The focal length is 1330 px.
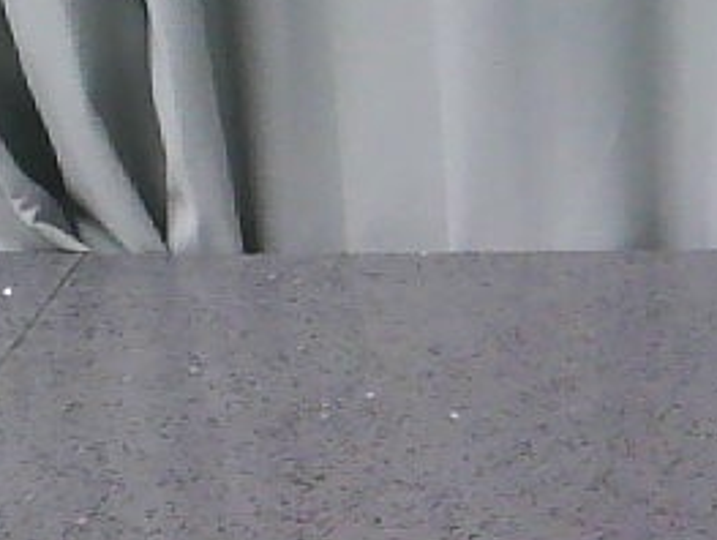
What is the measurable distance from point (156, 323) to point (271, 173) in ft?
0.390

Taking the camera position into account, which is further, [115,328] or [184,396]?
[115,328]

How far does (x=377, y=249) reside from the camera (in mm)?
743

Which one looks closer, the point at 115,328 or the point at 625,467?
the point at 625,467

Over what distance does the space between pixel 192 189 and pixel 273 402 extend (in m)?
0.168

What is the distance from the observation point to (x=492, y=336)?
2.045 feet

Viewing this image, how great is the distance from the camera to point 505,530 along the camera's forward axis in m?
0.488

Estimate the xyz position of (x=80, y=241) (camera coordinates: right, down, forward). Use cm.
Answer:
(-15.0, -1.4, 74.9)

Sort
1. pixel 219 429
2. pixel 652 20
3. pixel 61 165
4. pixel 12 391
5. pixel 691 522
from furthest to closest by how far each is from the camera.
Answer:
pixel 61 165 → pixel 652 20 → pixel 12 391 → pixel 219 429 → pixel 691 522

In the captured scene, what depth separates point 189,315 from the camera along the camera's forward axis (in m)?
0.669

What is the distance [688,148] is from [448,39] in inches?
5.36

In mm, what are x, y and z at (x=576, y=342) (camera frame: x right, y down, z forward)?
(101, 33, 613)

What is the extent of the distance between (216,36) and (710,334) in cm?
28.9

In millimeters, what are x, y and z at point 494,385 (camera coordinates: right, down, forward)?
(60, 51, 585)

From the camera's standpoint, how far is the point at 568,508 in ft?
1.629

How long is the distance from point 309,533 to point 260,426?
81mm

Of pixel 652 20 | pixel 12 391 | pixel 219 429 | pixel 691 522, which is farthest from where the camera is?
pixel 652 20

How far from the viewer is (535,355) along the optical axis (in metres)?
0.604

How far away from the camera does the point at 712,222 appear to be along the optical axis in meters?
0.696

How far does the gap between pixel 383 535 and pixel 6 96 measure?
0.341 metres

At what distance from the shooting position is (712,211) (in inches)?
27.34

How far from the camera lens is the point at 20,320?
2.221 ft

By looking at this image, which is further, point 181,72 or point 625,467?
point 181,72
